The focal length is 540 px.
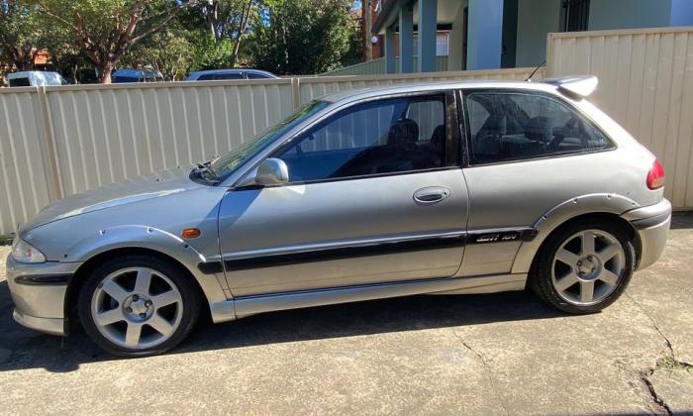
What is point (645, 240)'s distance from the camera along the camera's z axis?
150 inches

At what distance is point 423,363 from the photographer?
10.9 ft

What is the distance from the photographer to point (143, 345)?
11.4ft

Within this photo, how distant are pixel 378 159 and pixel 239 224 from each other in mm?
1008

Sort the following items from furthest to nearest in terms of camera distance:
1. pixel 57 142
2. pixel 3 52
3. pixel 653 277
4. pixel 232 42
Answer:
pixel 232 42 > pixel 3 52 > pixel 57 142 > pixel 653 277

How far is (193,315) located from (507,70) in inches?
181

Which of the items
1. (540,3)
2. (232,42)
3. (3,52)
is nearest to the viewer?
(540,3)

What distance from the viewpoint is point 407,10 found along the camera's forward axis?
58.6 ft

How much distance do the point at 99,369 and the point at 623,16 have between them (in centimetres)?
897

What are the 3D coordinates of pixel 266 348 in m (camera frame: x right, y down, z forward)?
(-0.53, 0.93, 3.59)

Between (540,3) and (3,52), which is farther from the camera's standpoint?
(3,52)

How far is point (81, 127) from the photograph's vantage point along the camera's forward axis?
6.24 m

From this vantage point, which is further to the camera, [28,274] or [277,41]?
[277,41]

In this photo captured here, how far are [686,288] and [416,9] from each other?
656 inches

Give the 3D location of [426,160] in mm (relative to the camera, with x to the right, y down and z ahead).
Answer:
(531, -313, 3615)

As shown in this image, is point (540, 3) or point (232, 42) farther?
point (232, 42)

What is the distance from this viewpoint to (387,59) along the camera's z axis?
23.3m

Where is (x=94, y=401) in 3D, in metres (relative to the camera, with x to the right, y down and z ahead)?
(-1.41, 1.09, 3.04)

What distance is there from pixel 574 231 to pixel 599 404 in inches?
49.5

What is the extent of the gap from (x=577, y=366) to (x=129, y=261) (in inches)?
109

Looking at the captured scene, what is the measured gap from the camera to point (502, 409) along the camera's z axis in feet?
9.30

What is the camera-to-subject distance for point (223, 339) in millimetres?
3730

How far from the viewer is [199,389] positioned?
10.2ft
